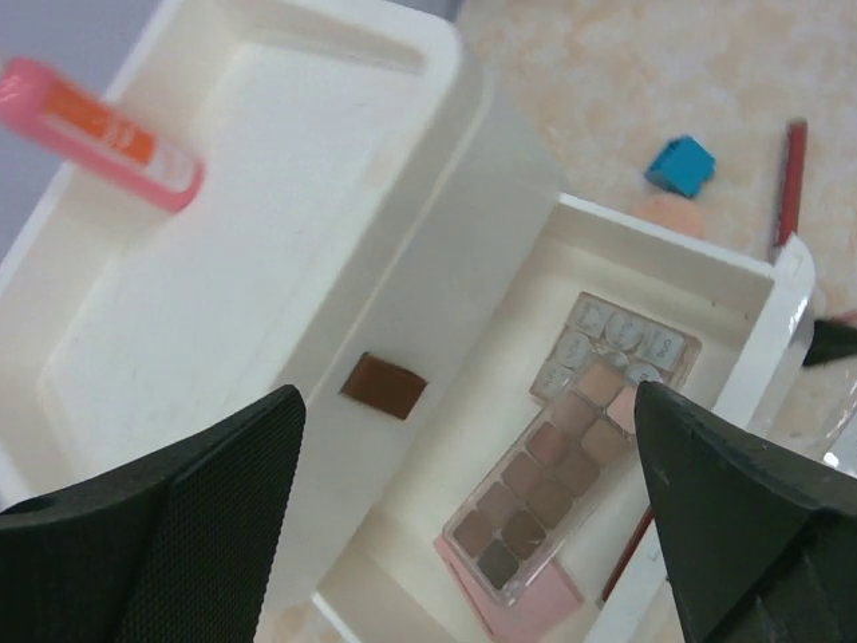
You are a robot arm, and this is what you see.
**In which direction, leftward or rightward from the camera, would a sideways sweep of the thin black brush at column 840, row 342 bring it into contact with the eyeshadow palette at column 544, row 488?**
Leftward

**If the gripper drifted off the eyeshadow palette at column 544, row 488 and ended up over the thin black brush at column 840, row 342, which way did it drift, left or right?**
Right

